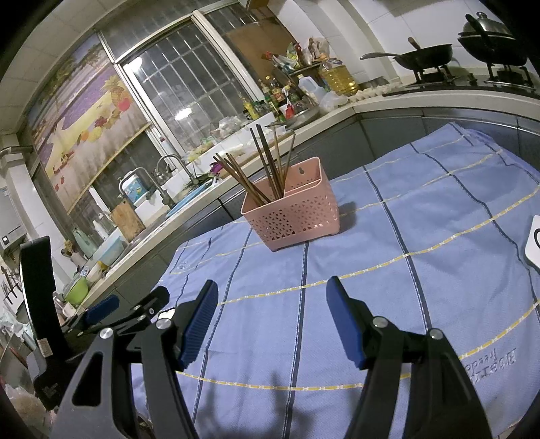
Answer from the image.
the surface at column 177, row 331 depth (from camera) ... 7.6 cm
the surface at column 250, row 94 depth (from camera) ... 121.3 cm
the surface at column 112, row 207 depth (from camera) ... 121.6 cm
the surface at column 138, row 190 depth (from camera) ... 116.9 cm
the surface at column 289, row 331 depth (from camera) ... 26.5 cm
